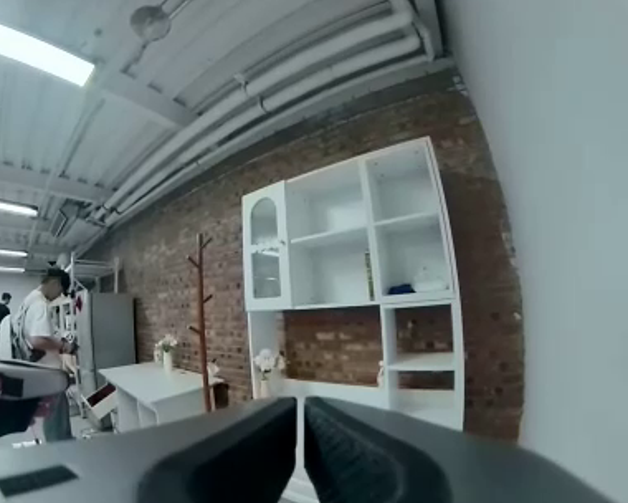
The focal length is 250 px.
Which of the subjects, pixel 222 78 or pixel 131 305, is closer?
pixel 222 78

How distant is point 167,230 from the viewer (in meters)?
2.334

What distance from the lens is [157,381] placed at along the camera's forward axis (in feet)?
5.043

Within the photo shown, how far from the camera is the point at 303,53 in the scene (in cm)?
119.8

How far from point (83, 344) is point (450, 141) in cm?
369.1

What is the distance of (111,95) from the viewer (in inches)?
49.41

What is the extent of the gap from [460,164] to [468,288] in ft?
2.048

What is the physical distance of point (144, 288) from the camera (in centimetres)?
244.3

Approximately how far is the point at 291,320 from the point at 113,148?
248.2cm

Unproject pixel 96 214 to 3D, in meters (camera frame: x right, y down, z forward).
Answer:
(-2.858, -0.554, 2.642)

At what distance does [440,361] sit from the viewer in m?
0.881

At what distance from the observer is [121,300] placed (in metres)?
2.348

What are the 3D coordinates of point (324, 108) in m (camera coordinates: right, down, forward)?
(0.082, -0.989, 1.622)

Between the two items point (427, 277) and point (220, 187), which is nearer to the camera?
point (427, 277)

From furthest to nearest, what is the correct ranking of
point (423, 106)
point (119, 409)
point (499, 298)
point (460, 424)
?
point (119, 409), point (423, 106), point (499, 298), point (460, 424)

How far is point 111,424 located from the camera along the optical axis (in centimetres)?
165.0

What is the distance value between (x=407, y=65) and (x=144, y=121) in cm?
213.0

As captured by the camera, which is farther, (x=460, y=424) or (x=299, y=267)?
(x=299, y=267)

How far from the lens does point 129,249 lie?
9.127 feet

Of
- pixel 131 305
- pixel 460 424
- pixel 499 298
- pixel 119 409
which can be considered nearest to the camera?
pixel 460 424

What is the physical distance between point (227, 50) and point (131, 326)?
2.858 m

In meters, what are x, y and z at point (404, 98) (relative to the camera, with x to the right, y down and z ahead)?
(0.546, -0.925, 1.365)

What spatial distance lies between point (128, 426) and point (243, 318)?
56.61 inches
